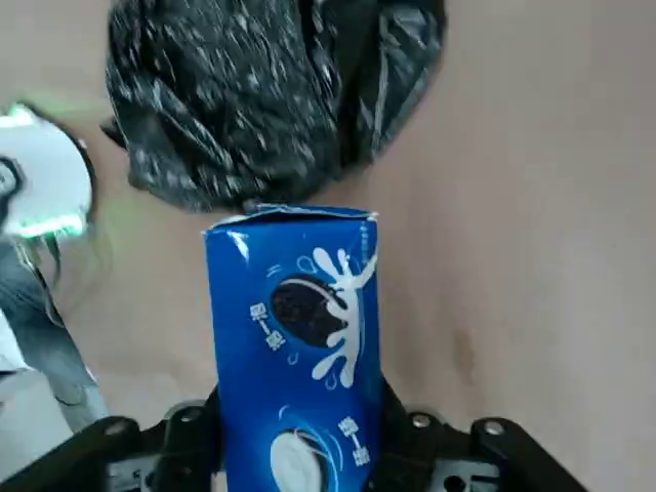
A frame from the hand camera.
[request] Compute the depth of point (298, 128) in camera coordinates. [inches] No need to be exact.
[reply] 17 inches
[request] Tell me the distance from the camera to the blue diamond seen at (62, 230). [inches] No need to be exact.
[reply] Blue diamond not visible
[request] Does this frame include the blue packet? (yes/no)
[reply] Yes
[request] Do you have the wrinkled bag in sight? (yes/no)
[reply] Yes
